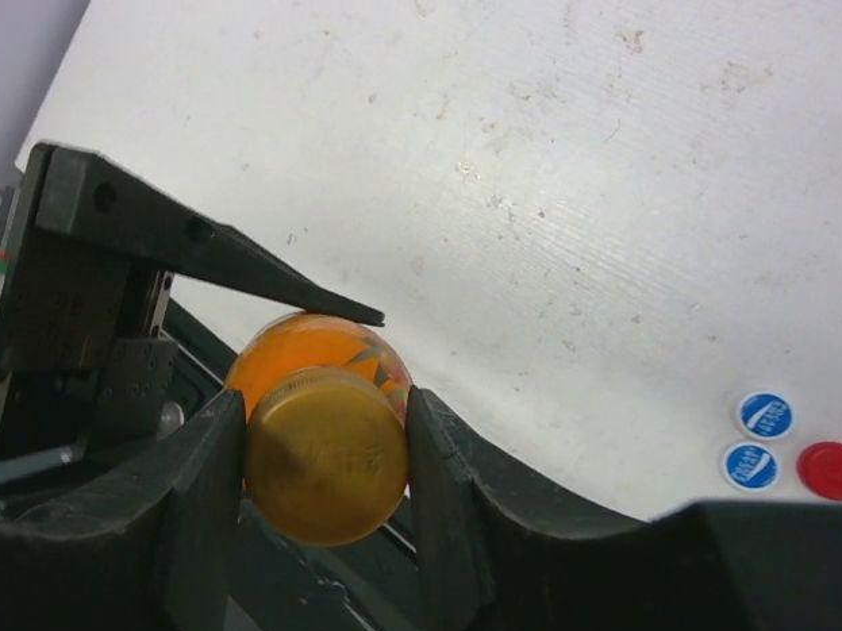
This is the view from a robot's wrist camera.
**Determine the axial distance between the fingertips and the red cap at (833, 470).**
approx. 63 mm

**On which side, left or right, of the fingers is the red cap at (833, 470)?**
right

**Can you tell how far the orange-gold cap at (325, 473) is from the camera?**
approx. 129 mm

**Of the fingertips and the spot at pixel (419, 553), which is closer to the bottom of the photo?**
the spot at pixel (419, 553)

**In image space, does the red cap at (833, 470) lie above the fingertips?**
no

